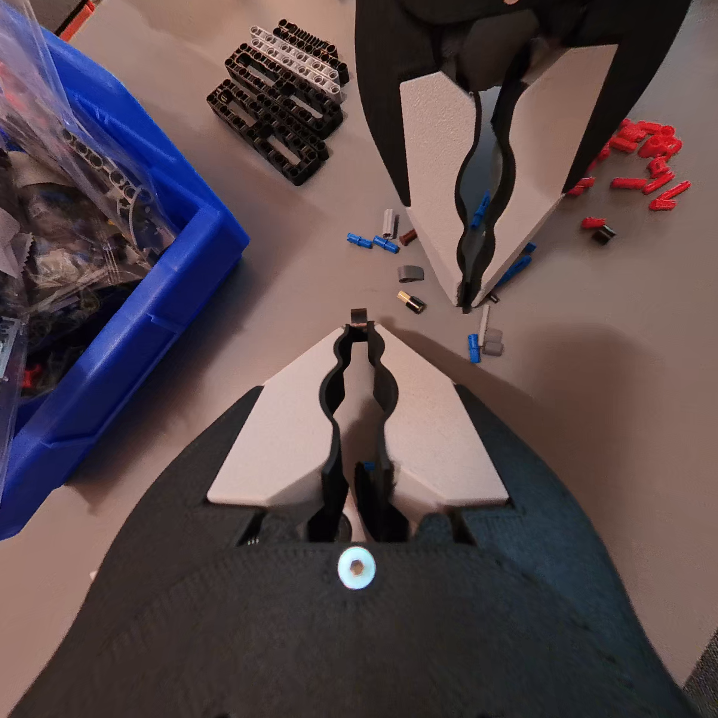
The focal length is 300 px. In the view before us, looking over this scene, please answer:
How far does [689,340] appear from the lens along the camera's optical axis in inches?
6.01

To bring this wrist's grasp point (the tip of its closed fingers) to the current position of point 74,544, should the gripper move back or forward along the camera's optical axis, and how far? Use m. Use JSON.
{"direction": "forward", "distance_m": 0.032}

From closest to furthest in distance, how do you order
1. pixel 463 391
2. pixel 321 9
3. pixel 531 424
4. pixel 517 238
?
pixel 463 391, pixel 517 238, pixel 531 424, pixel 321 9

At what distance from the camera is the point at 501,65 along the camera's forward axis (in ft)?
0.358

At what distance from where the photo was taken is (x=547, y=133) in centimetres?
10.3

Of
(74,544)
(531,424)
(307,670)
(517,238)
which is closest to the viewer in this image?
(307,670)

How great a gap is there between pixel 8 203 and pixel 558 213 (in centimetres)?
30.3

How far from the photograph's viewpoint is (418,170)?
11.8 centimetres

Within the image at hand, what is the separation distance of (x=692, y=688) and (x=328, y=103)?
1.178 feet

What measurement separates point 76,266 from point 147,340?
0.070 metres

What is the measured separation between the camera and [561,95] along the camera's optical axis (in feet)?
0.314

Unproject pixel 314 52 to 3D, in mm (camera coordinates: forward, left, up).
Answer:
(213, 31, 217)

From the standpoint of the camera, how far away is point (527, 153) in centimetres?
10.8

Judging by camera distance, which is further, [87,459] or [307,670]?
[87,459]

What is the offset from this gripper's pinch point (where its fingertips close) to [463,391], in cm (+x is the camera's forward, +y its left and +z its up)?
(-5.9, -3.2, -2.6)

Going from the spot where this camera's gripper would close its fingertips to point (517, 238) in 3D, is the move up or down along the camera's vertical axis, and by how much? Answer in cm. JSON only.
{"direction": "up", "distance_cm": 3.7}

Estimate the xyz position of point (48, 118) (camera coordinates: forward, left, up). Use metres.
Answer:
(0.107, 0.110, 0.086)

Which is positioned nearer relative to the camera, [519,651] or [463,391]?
[519,651]

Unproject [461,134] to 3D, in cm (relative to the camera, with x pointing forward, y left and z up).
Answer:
(10.8, -3.7, 8.0)

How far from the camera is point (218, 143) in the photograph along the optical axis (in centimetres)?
22.1

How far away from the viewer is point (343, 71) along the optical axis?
206 millimetres

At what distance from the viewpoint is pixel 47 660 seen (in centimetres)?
17.3

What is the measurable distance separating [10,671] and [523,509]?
30.3cm

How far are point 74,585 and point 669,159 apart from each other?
0.422m

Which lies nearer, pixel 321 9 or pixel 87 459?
pixel 87 459

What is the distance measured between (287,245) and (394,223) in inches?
2.79

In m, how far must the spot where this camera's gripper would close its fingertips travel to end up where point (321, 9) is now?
0.261
